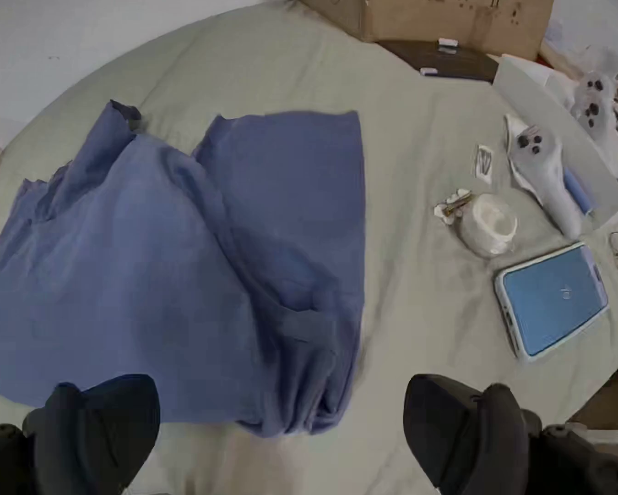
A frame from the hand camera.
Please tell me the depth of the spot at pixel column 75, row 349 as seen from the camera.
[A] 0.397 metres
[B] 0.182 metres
[B] 0.182 metres
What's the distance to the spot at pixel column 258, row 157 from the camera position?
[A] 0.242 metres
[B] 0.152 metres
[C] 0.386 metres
[A] 0.242 metres
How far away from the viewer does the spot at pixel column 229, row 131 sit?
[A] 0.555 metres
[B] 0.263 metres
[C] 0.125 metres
[B] 0.263 metres
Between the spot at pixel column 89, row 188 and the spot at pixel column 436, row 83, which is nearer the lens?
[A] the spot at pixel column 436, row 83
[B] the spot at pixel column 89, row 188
[B] the spot at pixel column 89, row 188
